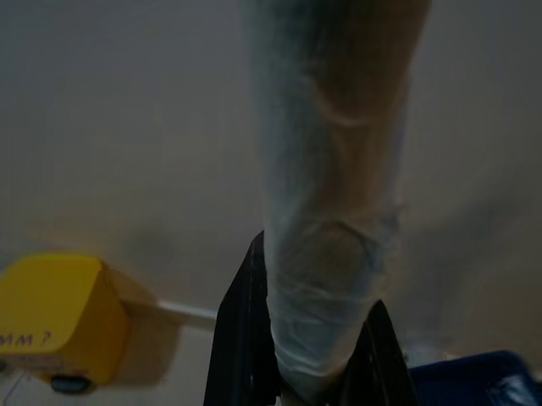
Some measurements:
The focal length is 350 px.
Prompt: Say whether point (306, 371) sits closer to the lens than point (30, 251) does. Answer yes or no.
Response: Yes

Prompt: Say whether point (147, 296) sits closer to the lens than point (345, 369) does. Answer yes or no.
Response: No

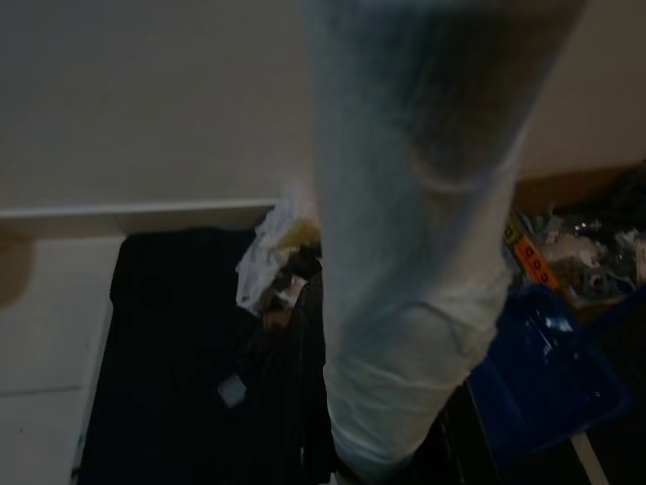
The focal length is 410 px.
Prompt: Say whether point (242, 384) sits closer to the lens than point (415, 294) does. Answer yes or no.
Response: No

